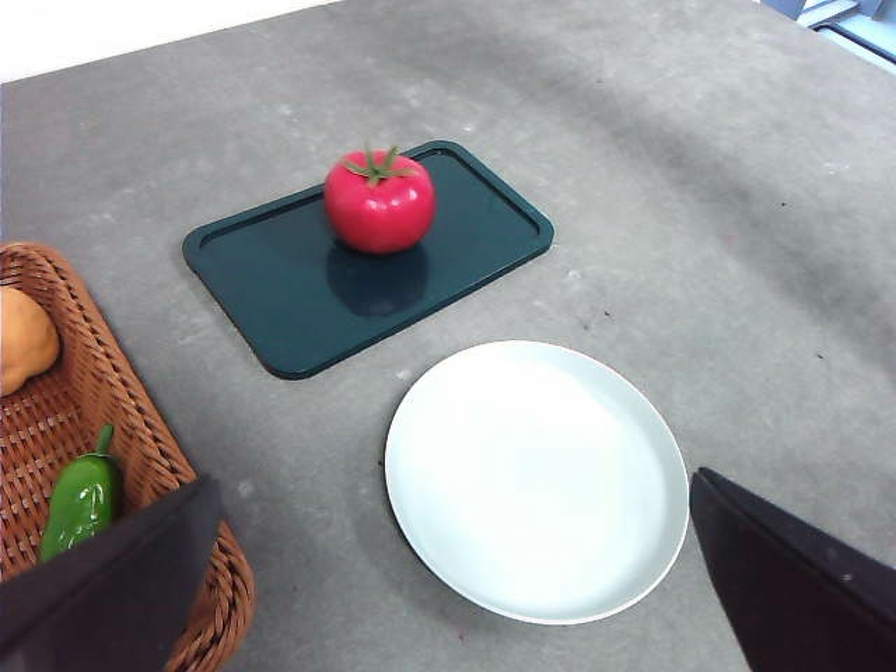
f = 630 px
Operator: Starting from the middle of the photo, should the arm slide left or right to avoid the green pepper @ <86, 503>?
Robot: right
Operator: Splitting the image with a vertical line between the tomato @ <378, 192> and the green pepper @ <86, 503>, is the tomato @ <378, 192> in the right or left part?
Robot: right
Operator: Seen through the back of a slide of this image, which side holds the dark rectangular tray @ <310, 300>, right or left?
Robot: right
Operator: Which fits the blank to make this false, closer to or farther from: 'the green pepper @ <86, 503> is ___ the camera than the tomato @ <378, 192>'?
Robot: farther from
